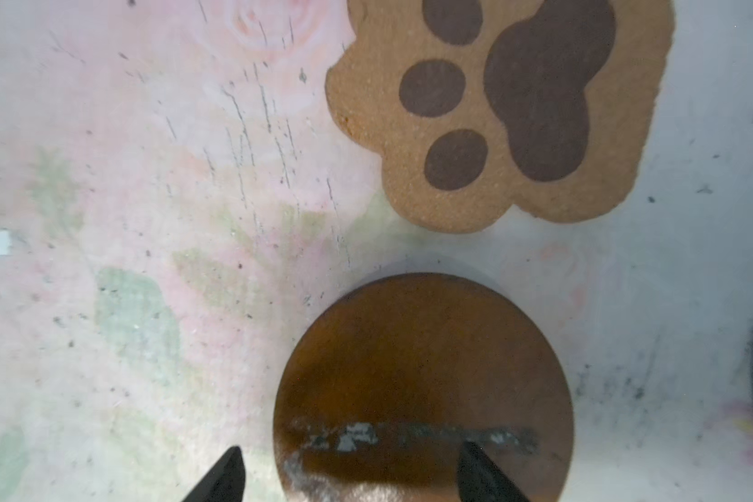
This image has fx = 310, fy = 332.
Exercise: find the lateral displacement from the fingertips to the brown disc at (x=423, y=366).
right: 0.027 m
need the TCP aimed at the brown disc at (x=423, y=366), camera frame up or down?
up
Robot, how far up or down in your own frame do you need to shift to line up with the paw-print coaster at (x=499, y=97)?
up: 0.094 m
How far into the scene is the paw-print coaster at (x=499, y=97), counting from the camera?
0.116 m
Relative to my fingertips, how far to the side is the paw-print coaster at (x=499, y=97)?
right: 0.058 m
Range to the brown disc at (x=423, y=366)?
0.107 m
